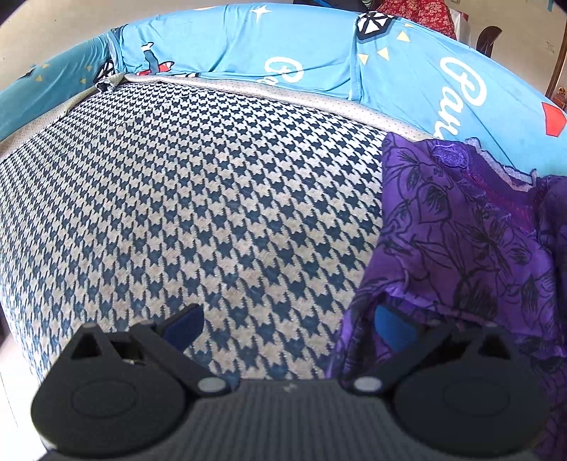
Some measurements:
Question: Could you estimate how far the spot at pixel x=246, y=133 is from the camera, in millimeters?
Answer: About 325mm.

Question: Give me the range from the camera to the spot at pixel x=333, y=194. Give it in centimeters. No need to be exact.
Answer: About 27cm.

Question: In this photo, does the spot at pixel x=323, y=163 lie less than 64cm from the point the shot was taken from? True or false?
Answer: True.

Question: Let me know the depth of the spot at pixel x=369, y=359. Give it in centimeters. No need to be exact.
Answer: About 17cm.

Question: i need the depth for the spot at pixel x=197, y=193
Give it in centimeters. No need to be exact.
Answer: About 26cm.

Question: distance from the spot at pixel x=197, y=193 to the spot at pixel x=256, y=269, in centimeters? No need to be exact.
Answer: About 11cm.

